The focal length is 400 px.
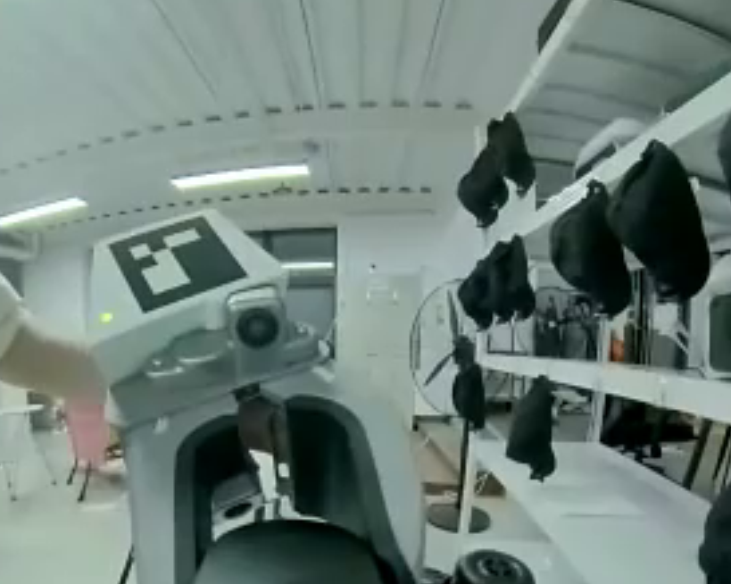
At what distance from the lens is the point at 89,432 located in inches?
99.31

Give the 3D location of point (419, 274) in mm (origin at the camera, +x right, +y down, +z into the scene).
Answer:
(598, -202, 4743)

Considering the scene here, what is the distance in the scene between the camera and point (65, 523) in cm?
177.0

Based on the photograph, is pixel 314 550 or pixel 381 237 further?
pixel 381 237

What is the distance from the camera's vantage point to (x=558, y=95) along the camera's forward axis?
1.274 metres

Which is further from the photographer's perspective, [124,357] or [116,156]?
[116,156]

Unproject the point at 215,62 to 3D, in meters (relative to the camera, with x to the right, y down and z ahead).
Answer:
(-0.906, -1.562, 2.595)

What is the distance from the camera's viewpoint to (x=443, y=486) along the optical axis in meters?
2.662

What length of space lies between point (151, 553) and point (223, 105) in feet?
11.668

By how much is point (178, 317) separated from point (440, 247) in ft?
16.416

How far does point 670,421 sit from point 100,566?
10.301 feet

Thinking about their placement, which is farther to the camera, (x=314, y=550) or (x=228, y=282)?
(x=228, y=282)

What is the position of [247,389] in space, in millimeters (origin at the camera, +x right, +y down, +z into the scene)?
(-52, 42, 173)

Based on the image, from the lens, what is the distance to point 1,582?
109.3cm

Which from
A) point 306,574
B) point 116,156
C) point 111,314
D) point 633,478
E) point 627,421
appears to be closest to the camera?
point 306,574

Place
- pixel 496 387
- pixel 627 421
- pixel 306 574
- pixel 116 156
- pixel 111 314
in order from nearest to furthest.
1. pixel 306 574
2. pixel 111 314
3. pixel 627 421
4. pixel 116 156
5. pixel 496 387

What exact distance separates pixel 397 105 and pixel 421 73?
1.488ft

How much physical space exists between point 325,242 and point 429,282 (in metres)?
1.379

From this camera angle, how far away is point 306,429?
0.176 m

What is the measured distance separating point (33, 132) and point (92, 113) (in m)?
0.618

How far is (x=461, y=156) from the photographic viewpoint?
4151 mm

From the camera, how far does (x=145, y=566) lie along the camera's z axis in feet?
0.312

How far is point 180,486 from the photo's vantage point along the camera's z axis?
12.7 centimetres
